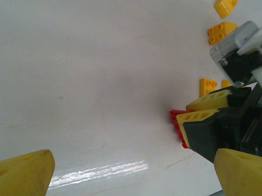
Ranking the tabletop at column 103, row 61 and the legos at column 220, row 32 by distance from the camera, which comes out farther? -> the legos
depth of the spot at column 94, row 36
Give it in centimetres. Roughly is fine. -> 19 cm
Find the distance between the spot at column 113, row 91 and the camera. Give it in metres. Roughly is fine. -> 0.20 m
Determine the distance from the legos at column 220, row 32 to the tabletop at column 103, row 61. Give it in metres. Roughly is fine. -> 0.22 m
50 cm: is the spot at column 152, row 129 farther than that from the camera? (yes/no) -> no
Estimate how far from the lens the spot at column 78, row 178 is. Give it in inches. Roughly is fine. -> 7 in
